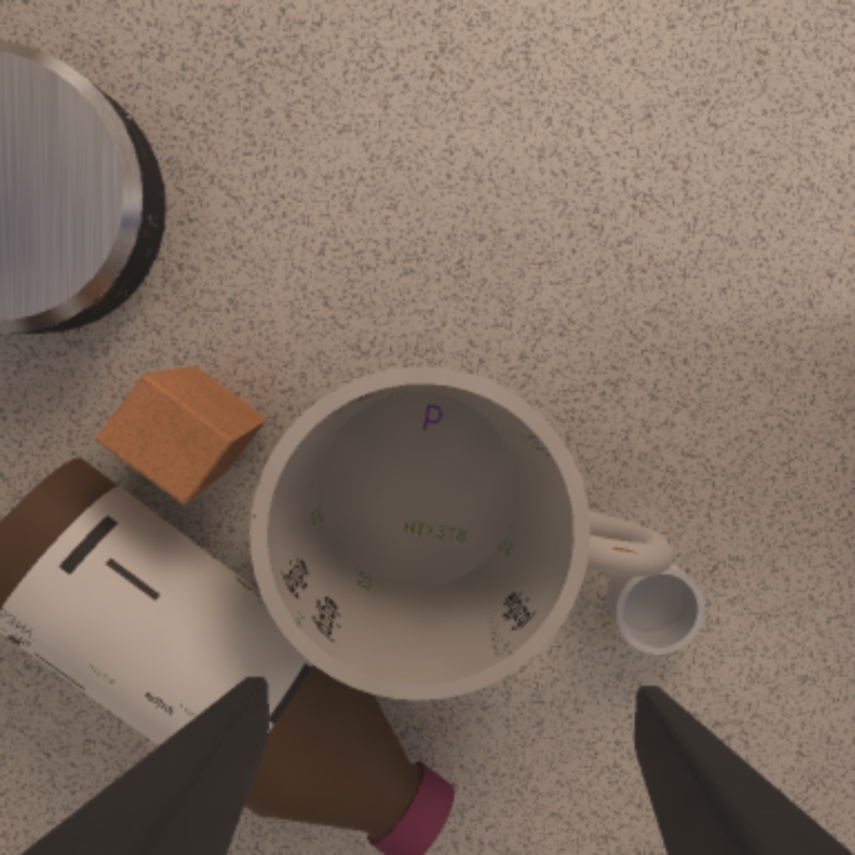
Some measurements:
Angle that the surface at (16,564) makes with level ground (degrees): 5°
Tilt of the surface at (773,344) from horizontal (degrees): 0°
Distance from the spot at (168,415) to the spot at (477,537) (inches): 4.5 in
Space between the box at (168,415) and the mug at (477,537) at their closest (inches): 0.5 in
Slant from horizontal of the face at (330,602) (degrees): 84°
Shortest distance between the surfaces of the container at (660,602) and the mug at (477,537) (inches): 0.5 in
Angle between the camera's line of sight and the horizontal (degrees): 84°
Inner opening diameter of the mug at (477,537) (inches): 3.2 in
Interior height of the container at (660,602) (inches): 0.6 in
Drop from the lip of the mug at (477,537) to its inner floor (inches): 2.7 in
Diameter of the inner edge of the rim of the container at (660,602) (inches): 1.0 in
